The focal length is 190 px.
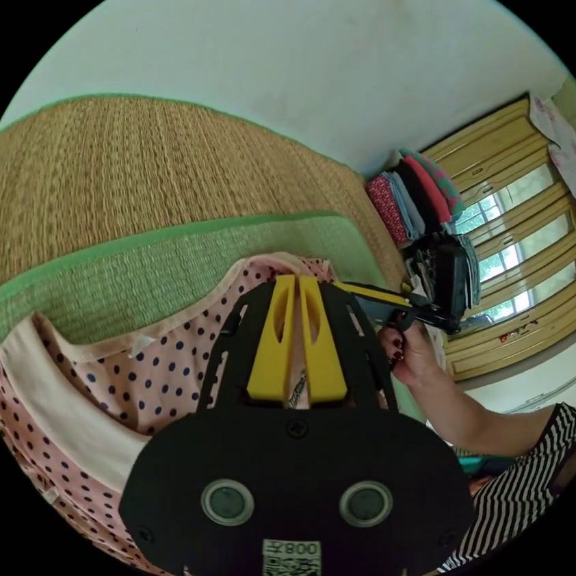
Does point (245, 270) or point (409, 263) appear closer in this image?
point (245, 270)

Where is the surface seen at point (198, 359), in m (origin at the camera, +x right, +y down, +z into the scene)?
(-0.098, 0.077, 0.188)

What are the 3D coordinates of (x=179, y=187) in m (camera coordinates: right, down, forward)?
(-0.161, -0.146, 0.234)

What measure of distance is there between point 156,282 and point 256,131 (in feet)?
1.62

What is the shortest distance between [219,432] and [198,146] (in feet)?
1.33

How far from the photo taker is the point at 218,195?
28.0cm

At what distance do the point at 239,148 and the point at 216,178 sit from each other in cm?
13.6

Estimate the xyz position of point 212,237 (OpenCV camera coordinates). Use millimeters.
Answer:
(-105, -70, 250)

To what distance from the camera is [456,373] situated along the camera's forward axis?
4.792ft

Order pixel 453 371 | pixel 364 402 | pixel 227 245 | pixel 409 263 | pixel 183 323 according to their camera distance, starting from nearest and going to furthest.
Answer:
pixel 364 402 → pixel 183 323 → pixel 227 245 → pixel 409 263 → pixel 453 371

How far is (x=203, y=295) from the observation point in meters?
0.22

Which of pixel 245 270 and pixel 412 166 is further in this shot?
pixel 412 166

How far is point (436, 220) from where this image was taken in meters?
0.93

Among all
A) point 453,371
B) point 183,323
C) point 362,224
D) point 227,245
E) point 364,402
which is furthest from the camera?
point 453,371

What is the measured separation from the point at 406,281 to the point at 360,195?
53.0cm

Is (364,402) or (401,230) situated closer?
(364,402)

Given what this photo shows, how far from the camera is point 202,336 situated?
0.657ft

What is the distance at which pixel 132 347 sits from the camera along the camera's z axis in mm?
146

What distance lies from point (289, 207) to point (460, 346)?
6.800ft

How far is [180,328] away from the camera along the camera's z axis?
18.7 cm

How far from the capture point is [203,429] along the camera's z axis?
0.153 ft

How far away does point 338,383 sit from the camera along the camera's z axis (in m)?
0.07

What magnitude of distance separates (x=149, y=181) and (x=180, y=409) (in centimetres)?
28.6
